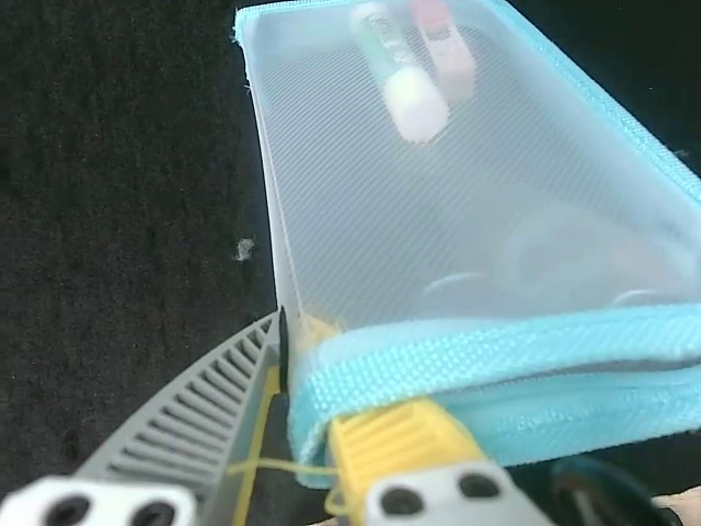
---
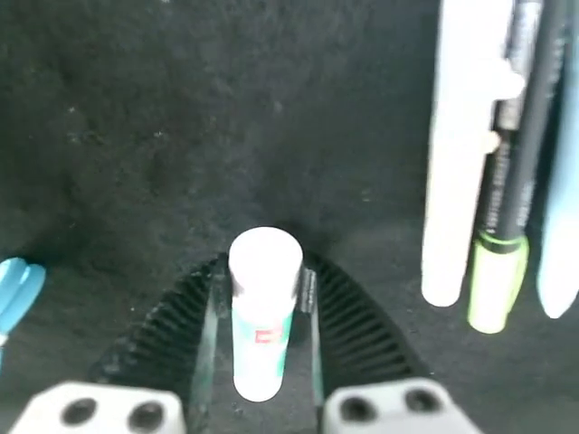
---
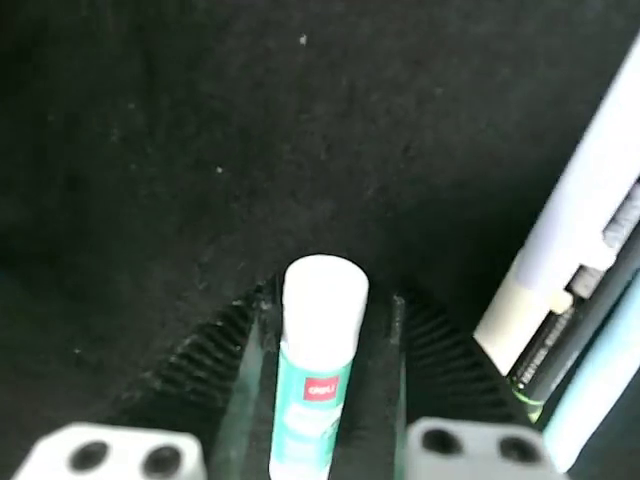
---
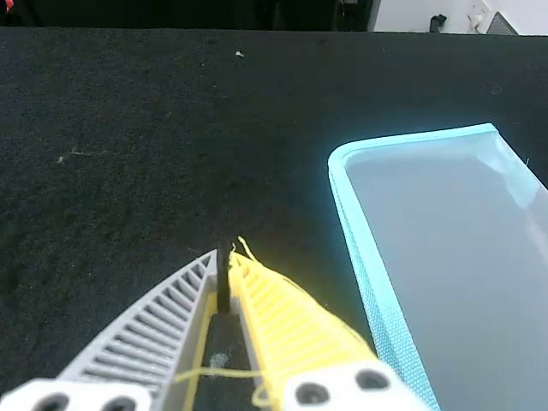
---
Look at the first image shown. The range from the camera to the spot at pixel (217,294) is 305 millimetres.
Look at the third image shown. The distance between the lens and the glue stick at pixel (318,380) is 120 millimetres.
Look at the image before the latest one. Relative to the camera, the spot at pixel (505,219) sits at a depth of 108 millimetres.
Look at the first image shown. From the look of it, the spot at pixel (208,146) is 315 millimetres from the camera.
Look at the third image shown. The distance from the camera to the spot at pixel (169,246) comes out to 119 millimetres.
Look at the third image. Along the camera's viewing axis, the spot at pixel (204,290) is 125 millimetres out.
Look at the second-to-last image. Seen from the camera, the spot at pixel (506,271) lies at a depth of 116 millimetres.
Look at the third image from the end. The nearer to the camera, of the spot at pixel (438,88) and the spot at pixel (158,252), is the spot at pixel (438,88).
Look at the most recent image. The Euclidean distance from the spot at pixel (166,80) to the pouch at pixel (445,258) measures 356 millimetres.
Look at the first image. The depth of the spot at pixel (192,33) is 331 millimetres.
